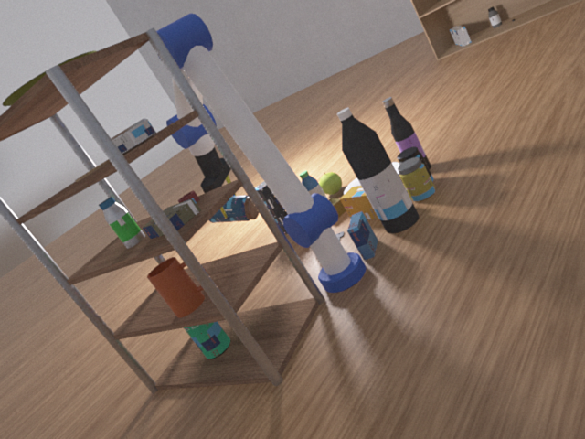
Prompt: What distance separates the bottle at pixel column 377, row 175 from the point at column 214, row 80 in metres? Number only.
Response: 0.410

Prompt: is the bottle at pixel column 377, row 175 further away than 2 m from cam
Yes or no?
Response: no

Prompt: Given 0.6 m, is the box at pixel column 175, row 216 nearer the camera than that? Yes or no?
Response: no

